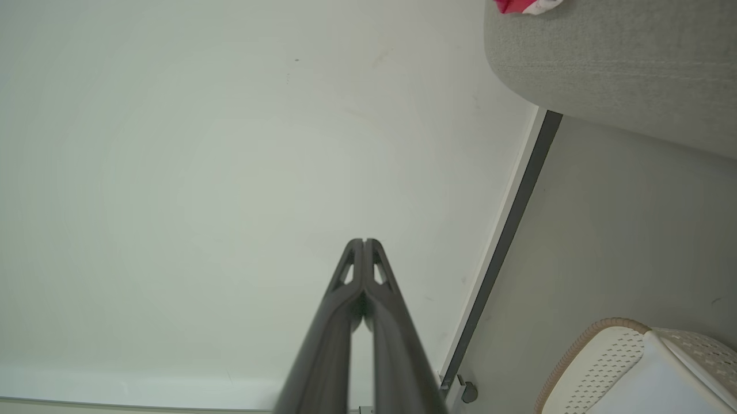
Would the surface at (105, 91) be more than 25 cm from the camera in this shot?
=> yes
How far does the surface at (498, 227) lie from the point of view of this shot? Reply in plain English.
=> Judging by eye, the surface at (498, 227) is 73.6 cm from the camera.
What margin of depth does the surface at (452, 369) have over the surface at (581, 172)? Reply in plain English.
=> Along the optical axis, the surface at (452, 369) lies beyond the surface at (581, 172) by 42.5 cm.
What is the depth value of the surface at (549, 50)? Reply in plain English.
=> In this image, the depth of the surface at (549, 50) is roughly 22.8 cm.
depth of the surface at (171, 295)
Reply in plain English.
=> The range from the camera to the surface at (171, 295) is 79.6 cm.
